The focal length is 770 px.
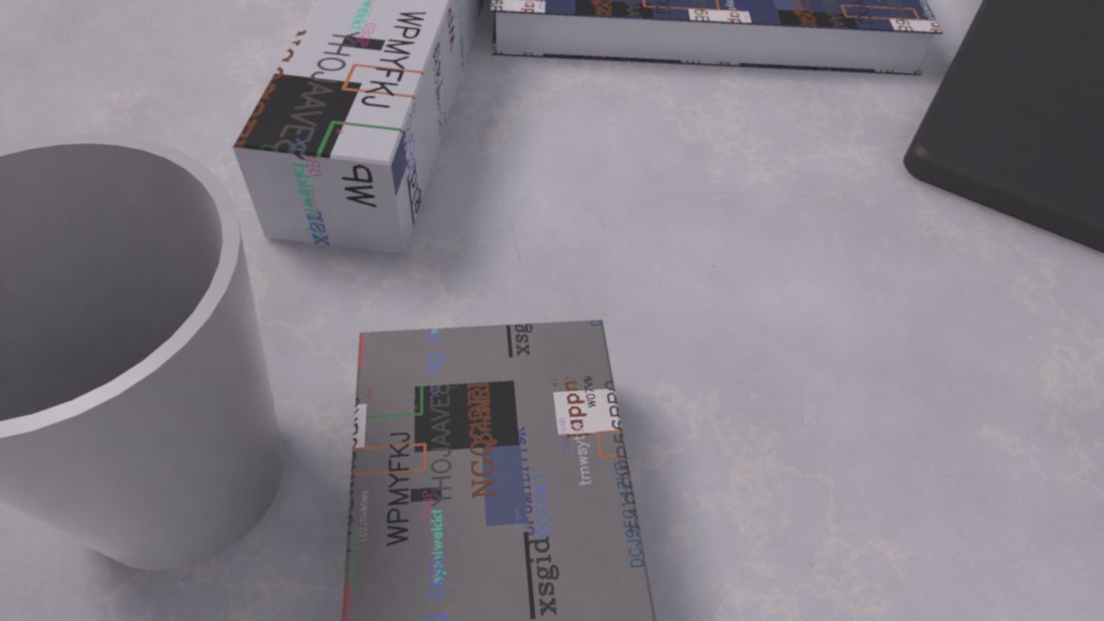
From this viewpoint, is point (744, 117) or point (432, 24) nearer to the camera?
point (432, 24)

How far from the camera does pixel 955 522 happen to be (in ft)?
0.661

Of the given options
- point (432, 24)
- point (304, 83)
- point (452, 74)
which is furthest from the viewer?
point (452, 74)

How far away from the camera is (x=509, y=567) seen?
0.160 metres

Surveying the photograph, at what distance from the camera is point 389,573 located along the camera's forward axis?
15.8 cm

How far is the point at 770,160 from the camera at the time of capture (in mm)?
287

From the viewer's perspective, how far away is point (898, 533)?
0.652ft

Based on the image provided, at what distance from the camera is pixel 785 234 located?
0.865ft

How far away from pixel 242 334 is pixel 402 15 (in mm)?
159

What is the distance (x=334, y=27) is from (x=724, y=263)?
153 millimetres

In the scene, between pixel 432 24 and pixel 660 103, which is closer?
pixel 432 24

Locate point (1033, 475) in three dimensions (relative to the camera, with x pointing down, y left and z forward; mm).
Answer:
(45, -132, 211)

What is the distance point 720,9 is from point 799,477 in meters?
0.197

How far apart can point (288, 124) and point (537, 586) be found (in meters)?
0.151

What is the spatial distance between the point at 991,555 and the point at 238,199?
249 mm

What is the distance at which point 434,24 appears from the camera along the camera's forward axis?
0.858 ft

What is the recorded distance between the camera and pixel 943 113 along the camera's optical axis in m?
0.290

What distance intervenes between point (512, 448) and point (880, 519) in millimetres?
101

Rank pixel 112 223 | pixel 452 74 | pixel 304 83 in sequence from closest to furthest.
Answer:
pixel 112 223
pixel 304 83
pixel 452 74

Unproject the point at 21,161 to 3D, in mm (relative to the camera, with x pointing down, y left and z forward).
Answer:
(-29, 105, 152)

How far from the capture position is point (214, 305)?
5.10 inches

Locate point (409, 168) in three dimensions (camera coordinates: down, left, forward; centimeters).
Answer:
(-4.5, 4.5, 24.1)

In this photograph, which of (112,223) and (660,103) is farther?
(660,103)
